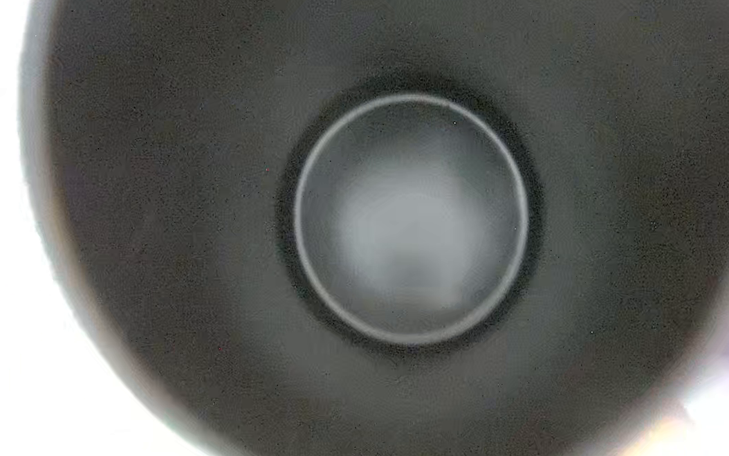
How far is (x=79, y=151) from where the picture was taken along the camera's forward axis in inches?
2.31

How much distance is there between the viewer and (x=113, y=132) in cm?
6.4

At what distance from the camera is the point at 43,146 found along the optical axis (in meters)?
0.05

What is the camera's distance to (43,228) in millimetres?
53

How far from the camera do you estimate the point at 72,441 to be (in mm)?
160

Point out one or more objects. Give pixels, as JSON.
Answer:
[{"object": "black cup", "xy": [402, 182]}]

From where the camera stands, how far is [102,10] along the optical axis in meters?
0.06

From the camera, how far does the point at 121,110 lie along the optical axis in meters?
0.07

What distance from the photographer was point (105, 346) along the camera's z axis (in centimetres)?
5.1
